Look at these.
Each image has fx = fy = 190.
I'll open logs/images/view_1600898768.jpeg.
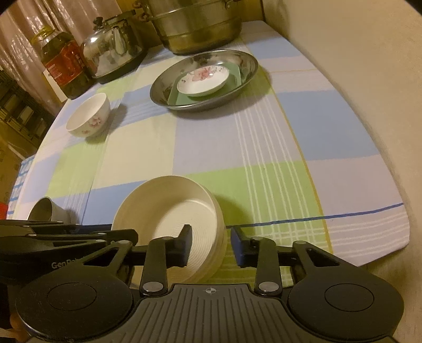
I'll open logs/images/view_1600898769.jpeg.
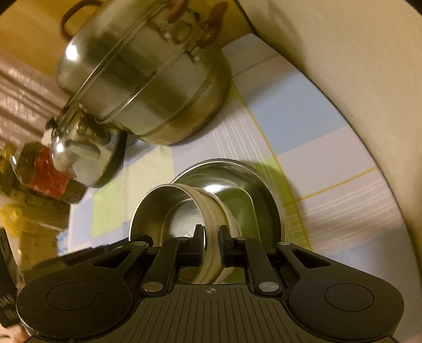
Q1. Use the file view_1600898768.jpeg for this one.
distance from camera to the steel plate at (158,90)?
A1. 0.361 metres

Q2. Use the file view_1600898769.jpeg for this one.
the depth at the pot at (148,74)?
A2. 0.236 metres

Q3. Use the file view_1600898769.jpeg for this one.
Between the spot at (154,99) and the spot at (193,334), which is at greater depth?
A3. The spot at (154,99)

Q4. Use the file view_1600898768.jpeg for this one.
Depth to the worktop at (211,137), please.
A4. 0.288 metres

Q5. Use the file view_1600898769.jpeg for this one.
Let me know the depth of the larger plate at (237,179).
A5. 0.262 metres

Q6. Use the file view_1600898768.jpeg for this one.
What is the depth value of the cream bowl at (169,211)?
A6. 0.212 metres

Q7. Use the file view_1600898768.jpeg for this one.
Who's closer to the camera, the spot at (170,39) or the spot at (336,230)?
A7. The spot at (336,230)

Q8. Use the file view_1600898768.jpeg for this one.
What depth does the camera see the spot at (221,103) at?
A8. 0.310 metres

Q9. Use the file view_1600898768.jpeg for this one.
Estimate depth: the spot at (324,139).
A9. 0.234 metres

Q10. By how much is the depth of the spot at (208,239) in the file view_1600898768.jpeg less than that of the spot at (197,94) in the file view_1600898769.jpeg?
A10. 0.097 metres

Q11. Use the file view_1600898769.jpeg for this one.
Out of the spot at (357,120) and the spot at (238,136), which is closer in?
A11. The spot at (357,120)

